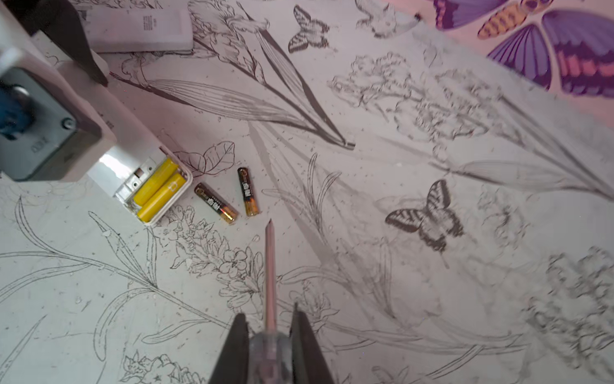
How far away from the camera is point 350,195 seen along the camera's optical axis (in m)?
0.286

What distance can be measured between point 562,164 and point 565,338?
19.9 centimetres

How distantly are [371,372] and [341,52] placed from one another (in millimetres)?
331

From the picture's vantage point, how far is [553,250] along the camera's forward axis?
1.069 feet

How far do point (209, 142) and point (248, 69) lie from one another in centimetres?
10.8

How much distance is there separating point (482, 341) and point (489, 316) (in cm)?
2.3

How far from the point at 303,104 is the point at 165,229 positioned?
193 millimetres

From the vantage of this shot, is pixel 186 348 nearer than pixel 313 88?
Yes

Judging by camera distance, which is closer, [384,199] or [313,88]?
[384,199]

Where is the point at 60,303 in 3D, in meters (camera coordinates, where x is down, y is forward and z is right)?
(0.075, 0.182, -0.176)

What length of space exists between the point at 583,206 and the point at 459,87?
18.3 centimetres

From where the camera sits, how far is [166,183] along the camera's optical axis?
0.206 metres

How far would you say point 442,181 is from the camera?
0.325m

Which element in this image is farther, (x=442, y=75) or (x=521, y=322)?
(x=442, y=75)

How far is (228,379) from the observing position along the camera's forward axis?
0.207 ft

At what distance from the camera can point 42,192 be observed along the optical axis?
204mm

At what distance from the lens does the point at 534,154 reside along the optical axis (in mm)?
382

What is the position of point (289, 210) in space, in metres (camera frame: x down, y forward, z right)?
(0.015, 0.261, -0.018)

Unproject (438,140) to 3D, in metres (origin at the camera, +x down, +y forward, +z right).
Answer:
(-0.058, 0.349, 0.150)

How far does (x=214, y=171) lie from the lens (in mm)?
254

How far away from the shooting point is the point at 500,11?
43.3cm

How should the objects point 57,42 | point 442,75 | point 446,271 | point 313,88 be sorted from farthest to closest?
point 442,75
point 313,88
point 446,271
point 57,42

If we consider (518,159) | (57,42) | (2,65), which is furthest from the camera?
(518,159)
